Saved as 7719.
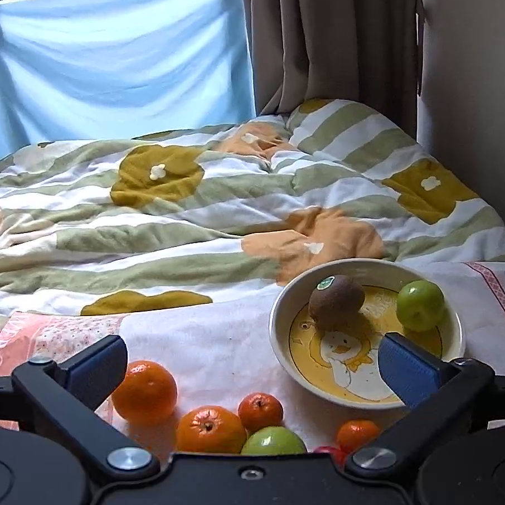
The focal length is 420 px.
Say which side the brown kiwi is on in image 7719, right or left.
Right.
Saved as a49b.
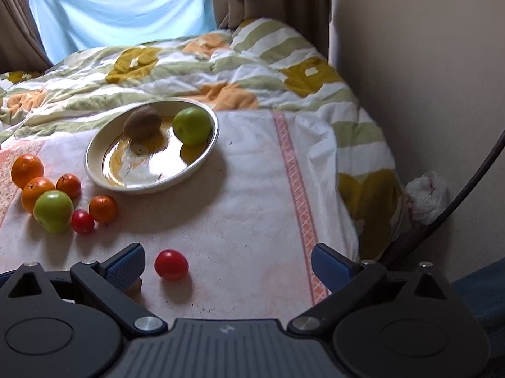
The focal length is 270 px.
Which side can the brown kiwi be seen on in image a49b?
Left.
